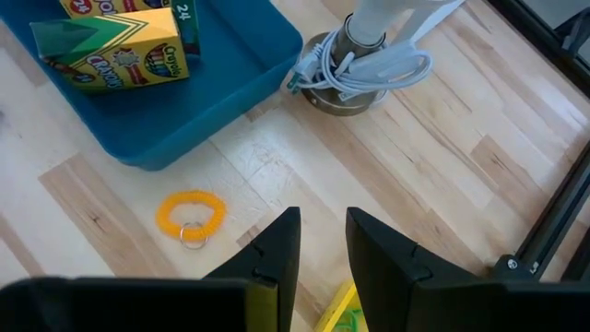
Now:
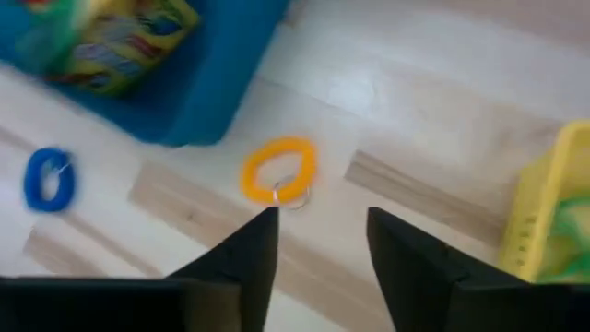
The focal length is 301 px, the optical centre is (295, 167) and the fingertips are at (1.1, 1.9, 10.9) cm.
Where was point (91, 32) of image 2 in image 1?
[107, 52]
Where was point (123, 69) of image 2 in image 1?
[108, 80]
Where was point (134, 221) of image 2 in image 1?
[33, 200]
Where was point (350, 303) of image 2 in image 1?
out of view
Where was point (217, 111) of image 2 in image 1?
[171, 152]
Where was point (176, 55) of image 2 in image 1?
[154, 89]
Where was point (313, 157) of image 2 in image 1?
[222, 217]
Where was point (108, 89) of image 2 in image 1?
[84, 86]
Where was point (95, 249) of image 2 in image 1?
out of view
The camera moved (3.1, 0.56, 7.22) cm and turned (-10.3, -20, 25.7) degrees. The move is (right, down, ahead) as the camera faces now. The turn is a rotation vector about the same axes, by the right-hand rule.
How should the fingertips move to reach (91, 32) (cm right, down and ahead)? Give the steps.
Match in image 1: (107, 52)
Lens distortion: small
Without the rotation = (107, 52) rotated by (10.3, 20, -25.7) degrees = (185, 76)
Shift in x = 185 - 91 = 94 px
Pixels from centre = 185 - 295 = -110 px
Depth = (focal length · move right - pixels from centre · move ahead) / shift = (301 · 3.1 - (-110) · 7.22) / 94 = (933.1 - (-794.2)) / 94 = 1727.3 / 94 = 18.4 cm
Right of the camera = (x - centre x) · depth / focal length = (91 - 295) · 18.4 / 301 = -12.5 cm
Down from the camera = (y - centre y) · depth / focal length = (32 - 167) · 18.4 / 301 = -8.3 cm
From the fingertips = (right, down, depth) - fingertips = (-12.5, -8.3, 18.4) - (1.1, 1.9, 10.9) = (-13.6, -10.2, 7.5) cm
Would the fingertips close on that exact spot? no
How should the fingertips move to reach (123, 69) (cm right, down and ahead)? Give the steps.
Match in image 1: (108, 80)
Lens distortion: small
Without the rotation = (108, 80) rotated by (10.3, 20, -25.7) degrees = (197, 98)
Shift in x = 197 - 123 = 74 px
Pixels from centre = 197 - 295 = -98 px
Depth = (focal length · move right - pixels from centre · move ahead) / shift = (301 · 3.1 - (-98) · 7.22) / 74 = (933.1 - (-707.56)) / 74 = 1640.66 / 74 = 22.2 cm
Right of the camera = (x - centre x) · depth / focal length = (123 - 295) · 22.2 / 301 = -12.7 cm
Down from the camera = (y - centre y) · depth / focal length = (69 - 167) · 22.2 / 301 = -7.2 cm
From the fingertips = (right, down, depth) - fingertips = (-12.7, -7.2, 22.2) - (1.1, 1.9, 10.9) = (-13.8, -9.1, 11.3) cm
Would the fingertips close on that exact spot? no
